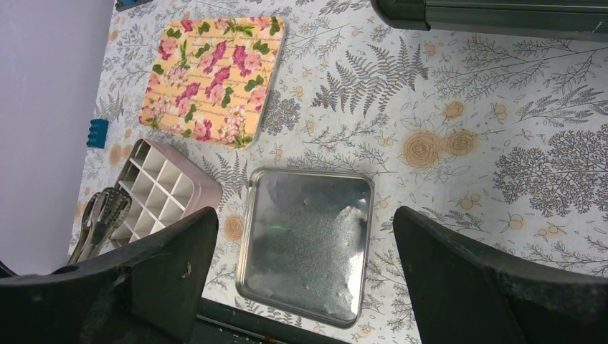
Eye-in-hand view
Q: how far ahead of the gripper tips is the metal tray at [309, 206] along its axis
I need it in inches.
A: 6.1 inches.
